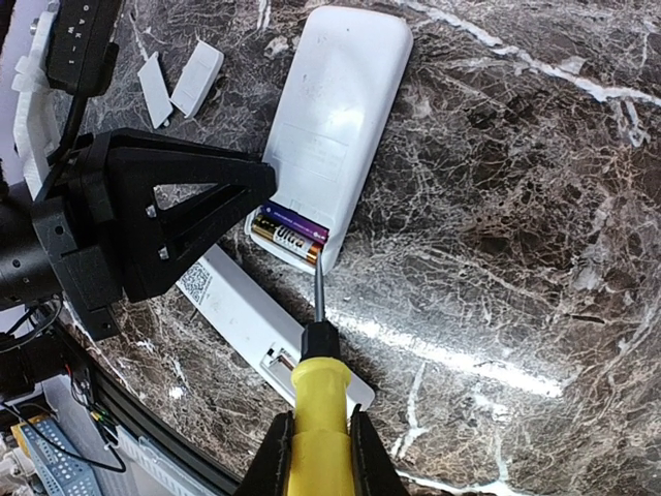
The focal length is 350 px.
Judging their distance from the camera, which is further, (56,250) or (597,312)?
(597,312)

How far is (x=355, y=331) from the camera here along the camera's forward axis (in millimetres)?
186

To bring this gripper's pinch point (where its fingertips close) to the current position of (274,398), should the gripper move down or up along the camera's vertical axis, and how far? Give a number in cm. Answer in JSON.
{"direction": "down", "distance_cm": 4.9}

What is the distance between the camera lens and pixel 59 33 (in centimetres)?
8.5

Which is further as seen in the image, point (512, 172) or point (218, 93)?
point (218, 93)

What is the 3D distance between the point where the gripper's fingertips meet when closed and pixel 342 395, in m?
0.012

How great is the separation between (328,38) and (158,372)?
0.296 m

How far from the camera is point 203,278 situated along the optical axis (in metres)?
0.204

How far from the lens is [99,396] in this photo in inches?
14.90

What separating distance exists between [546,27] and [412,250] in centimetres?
12.7

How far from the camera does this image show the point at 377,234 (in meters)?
0.173

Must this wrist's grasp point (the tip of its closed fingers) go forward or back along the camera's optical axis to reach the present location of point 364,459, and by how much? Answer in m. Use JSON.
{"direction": "back", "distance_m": 0.027}

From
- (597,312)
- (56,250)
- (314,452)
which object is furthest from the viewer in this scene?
(597,312)

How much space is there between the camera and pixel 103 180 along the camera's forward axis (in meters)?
0.106

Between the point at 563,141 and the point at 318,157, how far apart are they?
4.45 inches

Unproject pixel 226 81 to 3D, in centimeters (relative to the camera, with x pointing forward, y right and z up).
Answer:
(20.1, -5.9, 10.6)

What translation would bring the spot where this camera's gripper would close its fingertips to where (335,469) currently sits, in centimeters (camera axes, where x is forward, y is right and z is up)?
(-2.8, 0.3, 0.5)

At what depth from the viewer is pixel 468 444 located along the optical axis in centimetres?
16.4

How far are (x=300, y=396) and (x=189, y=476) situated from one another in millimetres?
314

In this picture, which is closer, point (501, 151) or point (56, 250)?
point (56, 250)

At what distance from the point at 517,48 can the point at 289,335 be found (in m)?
0.184

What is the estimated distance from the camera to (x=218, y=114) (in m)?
0.208

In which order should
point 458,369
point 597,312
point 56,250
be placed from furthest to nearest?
1. point 458,369
2. point 597,312
3. point 56,250

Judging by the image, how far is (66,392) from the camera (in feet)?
1.468

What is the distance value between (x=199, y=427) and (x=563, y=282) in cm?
29.3

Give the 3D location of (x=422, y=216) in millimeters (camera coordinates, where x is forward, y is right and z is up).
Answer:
(161, 48, 15)

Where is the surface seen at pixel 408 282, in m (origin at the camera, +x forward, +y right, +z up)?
(0.169, 0.043, -0.017)
